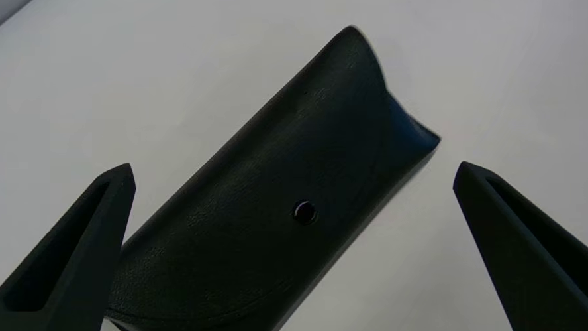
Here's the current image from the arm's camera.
Find the real distance, not the image one, between the case at pixel <247, 229> and point <10, 94>. Use centimeters. Answer: 18.5
closer one? point <484, 67> / the case at pixel <247, 229> Answer: case at pixel <247, 229>
I need to know: is point <16, 294> over 4 centimetres from the camera? Answer: yes
need distance point <198, 164> to point <412, 84>
Use centimeters. Answer: 12.7
For this image, is point <551, 325> less than 13 centimetres away from the camera? Answer: yes
